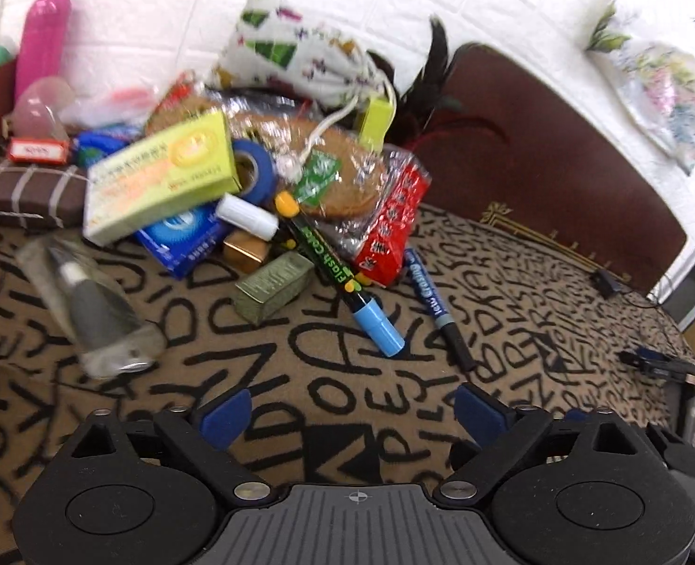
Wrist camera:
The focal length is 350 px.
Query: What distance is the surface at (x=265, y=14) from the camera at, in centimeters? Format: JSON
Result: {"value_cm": 22.0}
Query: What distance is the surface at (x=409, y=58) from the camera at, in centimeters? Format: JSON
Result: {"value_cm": 36.8}
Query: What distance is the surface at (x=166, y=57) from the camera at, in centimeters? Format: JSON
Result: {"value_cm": 31.2}
